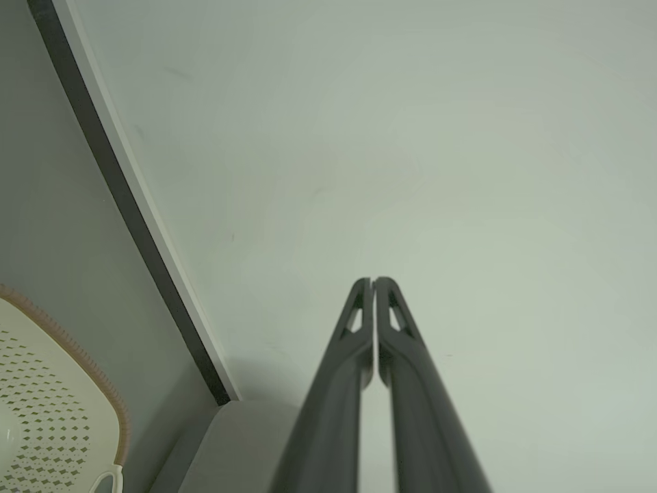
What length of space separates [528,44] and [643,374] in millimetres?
755

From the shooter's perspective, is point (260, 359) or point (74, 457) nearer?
point (74, 457)

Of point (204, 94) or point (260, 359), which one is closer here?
point (204, 94)

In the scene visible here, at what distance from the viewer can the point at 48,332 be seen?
1.180ft

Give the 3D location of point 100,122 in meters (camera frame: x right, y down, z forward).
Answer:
(-0.365, -0.200, 0.572)

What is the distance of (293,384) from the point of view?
2.695 ft

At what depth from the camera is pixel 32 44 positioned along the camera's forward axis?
1.670ft

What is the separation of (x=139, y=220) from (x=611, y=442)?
124.7cm

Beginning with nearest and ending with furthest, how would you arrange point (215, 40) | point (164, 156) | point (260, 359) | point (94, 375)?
point (94, 375) → point (215, 40) → point (164, 156) → point (260, 359)

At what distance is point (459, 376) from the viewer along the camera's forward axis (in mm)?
731

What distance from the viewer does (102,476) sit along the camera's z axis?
1.309 ft

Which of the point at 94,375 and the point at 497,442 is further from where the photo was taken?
the point at 497,442

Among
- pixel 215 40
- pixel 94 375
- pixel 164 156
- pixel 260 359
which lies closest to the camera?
pixel 94 375

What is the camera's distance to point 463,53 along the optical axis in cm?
45.3

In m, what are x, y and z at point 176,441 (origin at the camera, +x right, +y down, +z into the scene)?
(-0.327, 0.421, 0.725)

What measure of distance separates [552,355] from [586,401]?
19.6 cm

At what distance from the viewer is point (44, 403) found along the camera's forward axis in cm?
42.5

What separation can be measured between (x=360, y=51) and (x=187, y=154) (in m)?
0.32

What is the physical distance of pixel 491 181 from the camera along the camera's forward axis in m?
0.53

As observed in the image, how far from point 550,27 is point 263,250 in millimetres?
569

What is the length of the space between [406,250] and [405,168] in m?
0.15

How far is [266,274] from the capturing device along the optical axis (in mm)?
678

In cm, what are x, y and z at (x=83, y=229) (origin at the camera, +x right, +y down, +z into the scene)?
(-39.7, -2.7, 57.5)
